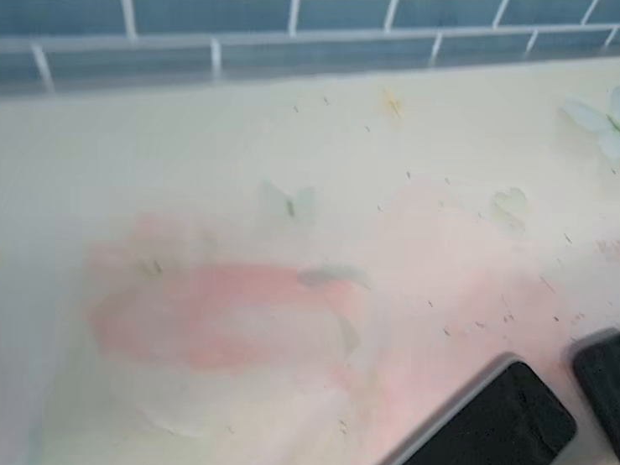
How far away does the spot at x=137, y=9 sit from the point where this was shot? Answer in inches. About 19.1 in.
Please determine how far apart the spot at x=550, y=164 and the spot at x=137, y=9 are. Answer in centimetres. ~35.8 cm
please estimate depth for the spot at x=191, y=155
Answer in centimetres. 46.4 cm from the camera.
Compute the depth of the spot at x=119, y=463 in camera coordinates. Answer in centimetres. That's 33.2 cm.
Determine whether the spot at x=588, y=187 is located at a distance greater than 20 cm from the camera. Yep.
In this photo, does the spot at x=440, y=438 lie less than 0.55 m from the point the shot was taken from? Yep.
